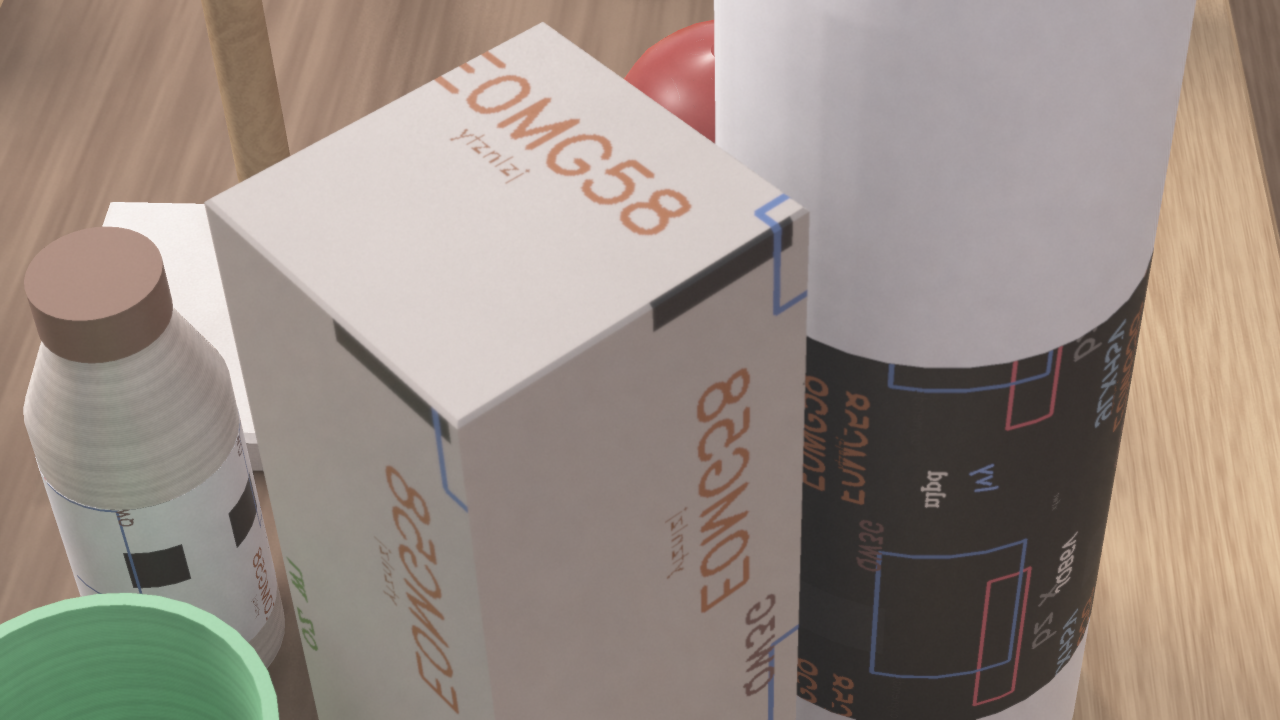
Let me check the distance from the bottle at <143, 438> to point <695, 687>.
14.7 centimetres
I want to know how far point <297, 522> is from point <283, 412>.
3.3 centimetres
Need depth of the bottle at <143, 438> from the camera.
51.0 centimetres
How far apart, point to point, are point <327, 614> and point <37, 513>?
20.6 centimetres
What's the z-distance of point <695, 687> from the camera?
43.8 centimetres
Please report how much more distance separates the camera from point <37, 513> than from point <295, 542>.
18.6 centimetres
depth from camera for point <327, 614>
44.3 centimetres
